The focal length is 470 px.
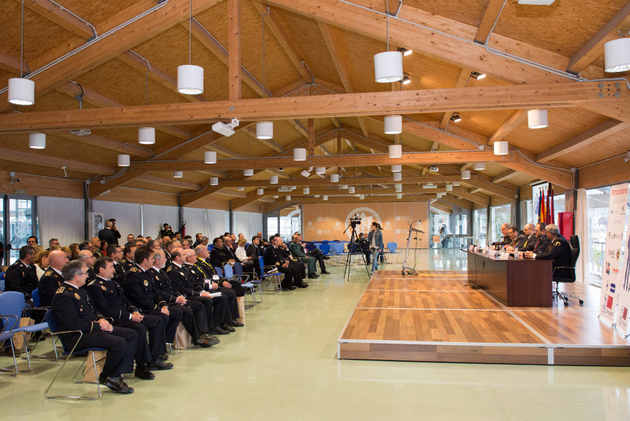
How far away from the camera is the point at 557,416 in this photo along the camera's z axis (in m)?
3.40

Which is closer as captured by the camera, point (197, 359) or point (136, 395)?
point (136, 395)

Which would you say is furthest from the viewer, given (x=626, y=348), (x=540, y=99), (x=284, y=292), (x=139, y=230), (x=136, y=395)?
(x=139, y=230)

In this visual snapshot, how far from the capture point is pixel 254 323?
6.79 metres

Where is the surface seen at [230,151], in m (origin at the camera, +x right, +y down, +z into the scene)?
(-2.59, -1.81, 14.56)

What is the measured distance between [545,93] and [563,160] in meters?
5.55

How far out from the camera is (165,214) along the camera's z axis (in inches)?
673

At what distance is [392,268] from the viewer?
46.0ft

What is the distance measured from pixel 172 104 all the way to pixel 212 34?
212 cm

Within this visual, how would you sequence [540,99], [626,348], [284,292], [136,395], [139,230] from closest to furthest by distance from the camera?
[136,395], [626,348], [540,99], [284,292], [139,230]

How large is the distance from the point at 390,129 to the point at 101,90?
5363 millimetres

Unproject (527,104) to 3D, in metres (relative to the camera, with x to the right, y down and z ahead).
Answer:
(2.61, -1.30, 5.93)

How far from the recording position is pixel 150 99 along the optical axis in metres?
9.73

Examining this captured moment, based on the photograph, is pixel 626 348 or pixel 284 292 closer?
pixel 626 348

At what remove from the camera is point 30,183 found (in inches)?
438

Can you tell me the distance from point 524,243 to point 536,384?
4551 millimetres

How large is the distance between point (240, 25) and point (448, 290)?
5.83m

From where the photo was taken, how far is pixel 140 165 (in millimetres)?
12731

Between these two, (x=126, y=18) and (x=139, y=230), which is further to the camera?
(x=139, y=230)

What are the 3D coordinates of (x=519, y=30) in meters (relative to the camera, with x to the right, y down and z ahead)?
(2.45, -2.14, 5.80)

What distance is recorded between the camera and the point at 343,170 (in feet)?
72.6

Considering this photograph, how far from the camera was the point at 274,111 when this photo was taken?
6.55 meters

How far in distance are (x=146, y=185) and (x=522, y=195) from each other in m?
12.6
